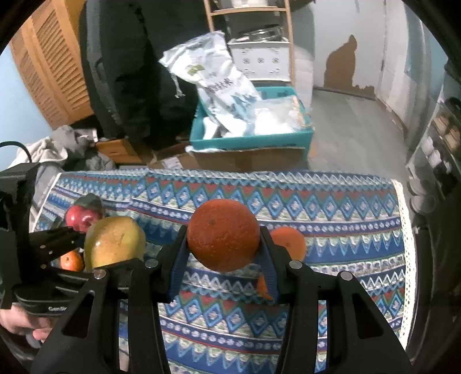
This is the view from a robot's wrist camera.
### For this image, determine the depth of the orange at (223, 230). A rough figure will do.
9 cm

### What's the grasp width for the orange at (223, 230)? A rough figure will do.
4 cm

